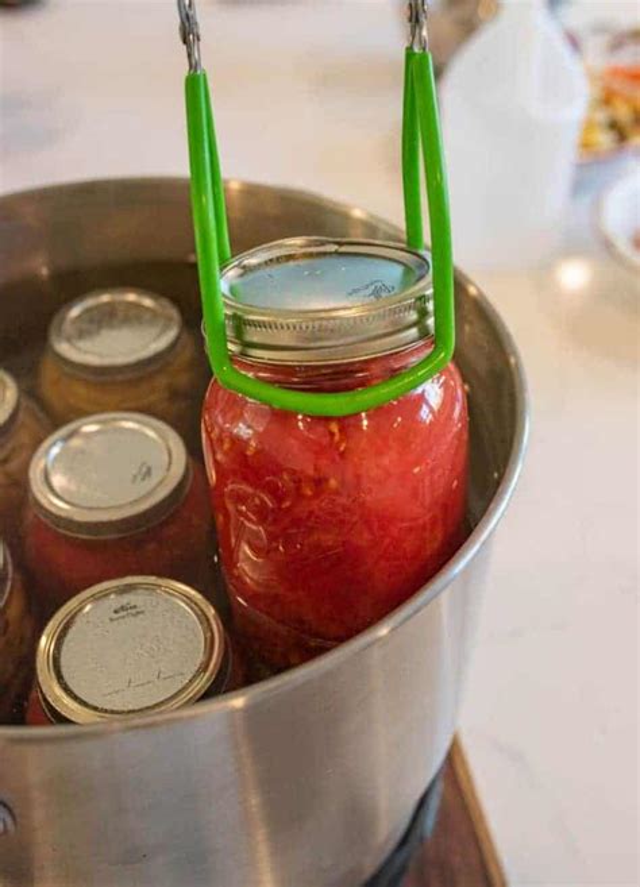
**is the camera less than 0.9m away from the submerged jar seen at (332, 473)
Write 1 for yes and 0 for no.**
1

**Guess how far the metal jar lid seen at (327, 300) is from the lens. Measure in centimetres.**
About 53cm.

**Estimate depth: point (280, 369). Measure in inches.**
About 21in.

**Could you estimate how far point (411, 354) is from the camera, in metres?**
About 0.54m.

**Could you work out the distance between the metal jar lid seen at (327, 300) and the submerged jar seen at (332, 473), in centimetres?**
About 6cm.

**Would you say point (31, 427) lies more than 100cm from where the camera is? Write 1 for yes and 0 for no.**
0

